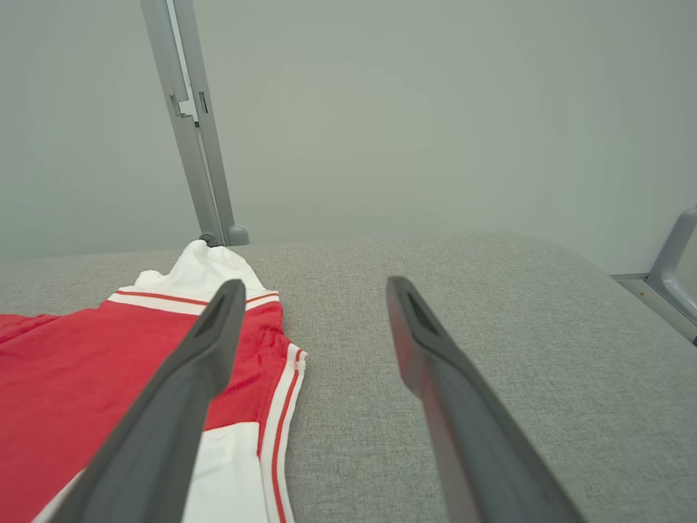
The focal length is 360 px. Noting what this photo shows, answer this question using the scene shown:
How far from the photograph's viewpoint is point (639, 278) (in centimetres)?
88.4

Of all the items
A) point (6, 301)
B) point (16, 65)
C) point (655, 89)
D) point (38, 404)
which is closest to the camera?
point (38, 404)

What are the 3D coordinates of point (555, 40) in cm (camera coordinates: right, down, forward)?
(33.1, -35.6, 60.4)

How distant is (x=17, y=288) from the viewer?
0.34 metres

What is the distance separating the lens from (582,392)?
0.25 metres

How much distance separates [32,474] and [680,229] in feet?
3.57

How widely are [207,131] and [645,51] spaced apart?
0.75 m

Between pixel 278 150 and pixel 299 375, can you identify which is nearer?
pixel 299 375

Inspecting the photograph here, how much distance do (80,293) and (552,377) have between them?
41.8 cm

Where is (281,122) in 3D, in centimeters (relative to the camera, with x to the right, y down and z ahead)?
(-11.9, -24.8, 62.5)

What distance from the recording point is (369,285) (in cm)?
34.9

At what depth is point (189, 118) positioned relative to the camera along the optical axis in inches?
23.59

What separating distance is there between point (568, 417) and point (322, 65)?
574mm

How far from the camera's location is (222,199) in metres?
0.69

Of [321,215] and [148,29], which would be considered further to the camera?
[321,215]

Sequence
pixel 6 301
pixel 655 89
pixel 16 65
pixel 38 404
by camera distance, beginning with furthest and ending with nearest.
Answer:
pixel 655 89 > pixel 16 65 > pixel 6 301 > pixel 38 404

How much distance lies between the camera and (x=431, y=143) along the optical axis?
0.68 metres

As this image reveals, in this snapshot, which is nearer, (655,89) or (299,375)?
(299,375)

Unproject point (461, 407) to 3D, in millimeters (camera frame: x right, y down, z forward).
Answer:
(21, 28, 71)

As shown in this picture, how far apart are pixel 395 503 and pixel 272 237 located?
0.62 m

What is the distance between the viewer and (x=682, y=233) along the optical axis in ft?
2.64

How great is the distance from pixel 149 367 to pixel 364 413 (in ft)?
0.51

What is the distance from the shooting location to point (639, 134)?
0.70m
